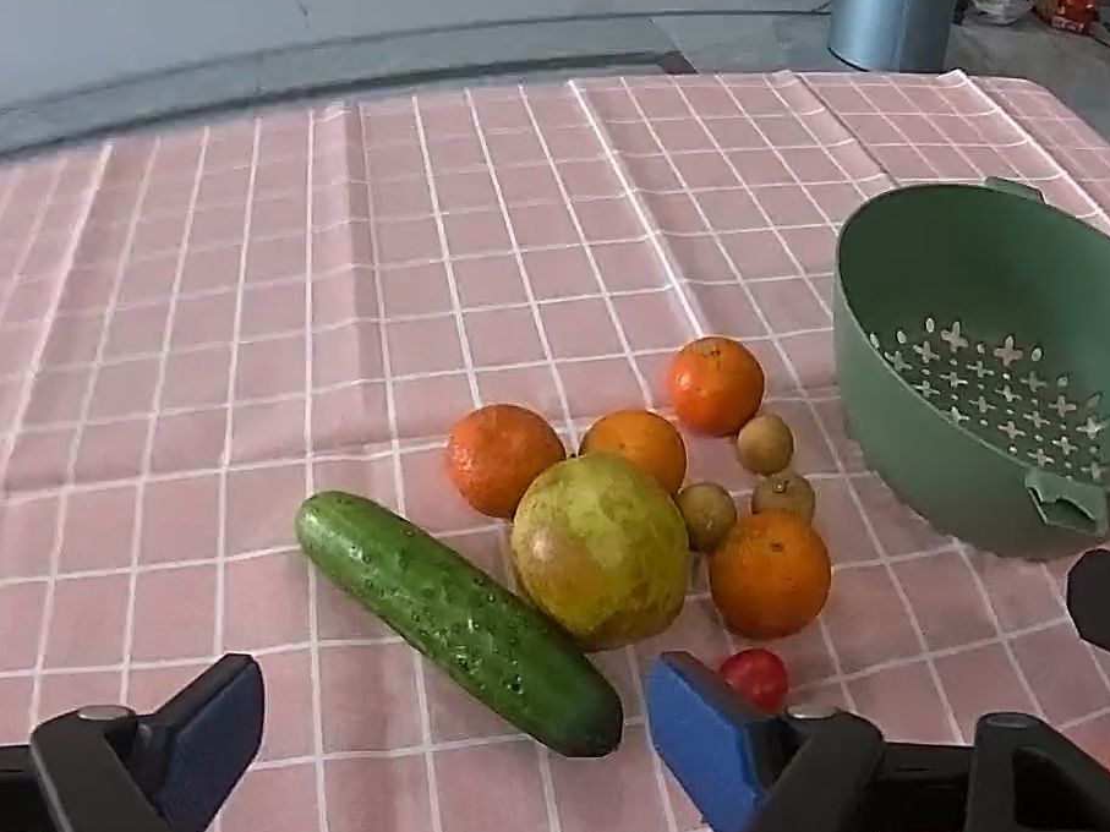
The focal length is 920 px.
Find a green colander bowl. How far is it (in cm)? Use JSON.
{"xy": [1031, 384], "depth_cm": 40.8}
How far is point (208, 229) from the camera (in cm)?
53.8
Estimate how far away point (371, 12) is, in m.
1.655
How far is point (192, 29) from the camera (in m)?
1.618
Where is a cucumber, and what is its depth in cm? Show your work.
Pixel: (493, 644)
Opposite edges: (432, 661), (492, 580)
Size in the image = √((492 − 432)² + (661 − 580)²) = 101 px
Actual size ≈ 3.5 cm
Depth = focal length × actual size ÷ size in the image = 920 × 3.5 ÷ 101 = 31.9 cm
